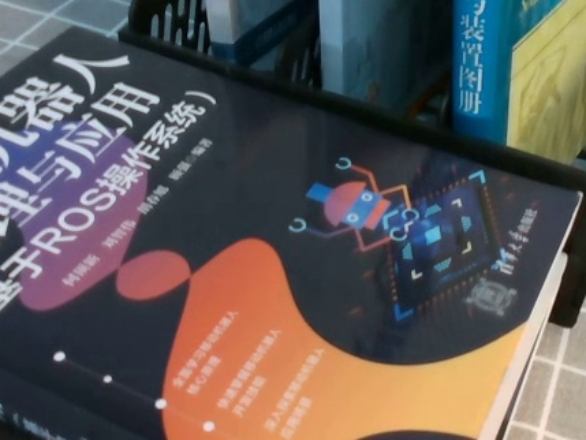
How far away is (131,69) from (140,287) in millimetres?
129

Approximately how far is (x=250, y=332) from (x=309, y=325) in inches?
0.76

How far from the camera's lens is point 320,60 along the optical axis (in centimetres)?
42.8

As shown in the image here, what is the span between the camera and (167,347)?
26.8cm

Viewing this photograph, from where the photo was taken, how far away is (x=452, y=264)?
0.945ft

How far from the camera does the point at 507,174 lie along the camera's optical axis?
32.2 centimetres

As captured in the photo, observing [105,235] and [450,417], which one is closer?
[450,417]

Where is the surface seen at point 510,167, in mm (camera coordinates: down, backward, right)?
(-22, -344, 91)

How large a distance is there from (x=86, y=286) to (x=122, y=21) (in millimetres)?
338

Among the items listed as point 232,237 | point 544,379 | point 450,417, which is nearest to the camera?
point 450,417

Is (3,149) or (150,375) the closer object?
(150,375)

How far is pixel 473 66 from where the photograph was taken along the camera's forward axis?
347 millimetres

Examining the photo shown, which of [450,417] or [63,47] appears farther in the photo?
[63,47]

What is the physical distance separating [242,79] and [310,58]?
7.2 centimetres

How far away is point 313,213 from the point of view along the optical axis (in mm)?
308

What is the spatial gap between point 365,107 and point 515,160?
0.222 feet

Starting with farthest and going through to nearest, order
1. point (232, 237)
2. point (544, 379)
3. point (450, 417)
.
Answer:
point (544, 379)
point (232, 237)
point (450, 417)

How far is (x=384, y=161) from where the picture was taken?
327 millimetres

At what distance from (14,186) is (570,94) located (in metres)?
0.280

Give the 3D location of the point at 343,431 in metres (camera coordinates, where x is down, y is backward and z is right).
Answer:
(0.063, -0.244, 0.015)

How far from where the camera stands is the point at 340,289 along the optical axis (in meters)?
0.282

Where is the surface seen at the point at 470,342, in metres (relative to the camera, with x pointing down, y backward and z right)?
(0.039, -0.264, 0.057)

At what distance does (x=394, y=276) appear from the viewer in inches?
11.21
